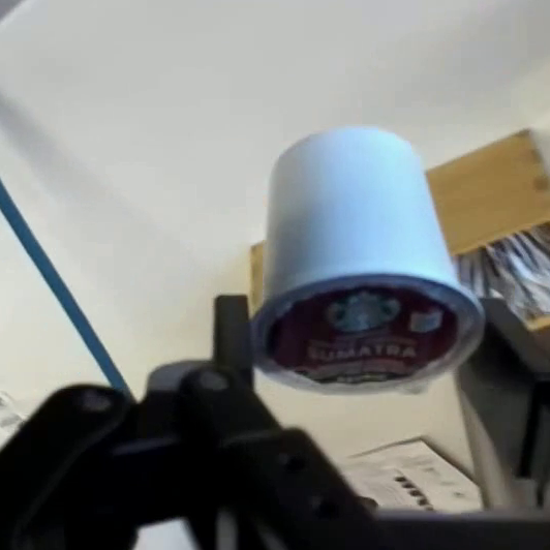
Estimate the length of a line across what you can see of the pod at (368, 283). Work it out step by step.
Real size ≈ 6.1 cm
Edges: (368, 127), (368, 392)
Apparent size = 392 - 127 = 265 px
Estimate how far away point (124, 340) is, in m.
0.56
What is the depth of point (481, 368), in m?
0.16
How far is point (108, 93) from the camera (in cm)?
39.7
